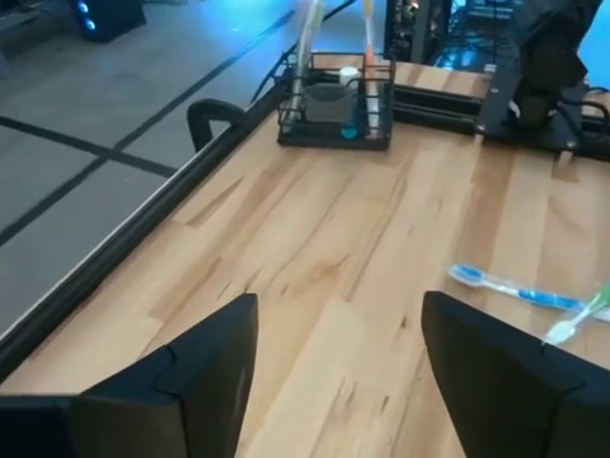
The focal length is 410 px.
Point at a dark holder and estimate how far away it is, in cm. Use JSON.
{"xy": [323, 115], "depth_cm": 50.4}
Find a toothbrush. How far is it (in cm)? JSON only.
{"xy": [464, 272], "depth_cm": 39.3}
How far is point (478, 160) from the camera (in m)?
0.529
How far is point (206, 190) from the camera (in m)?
0.523
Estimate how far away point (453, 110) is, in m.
0.606
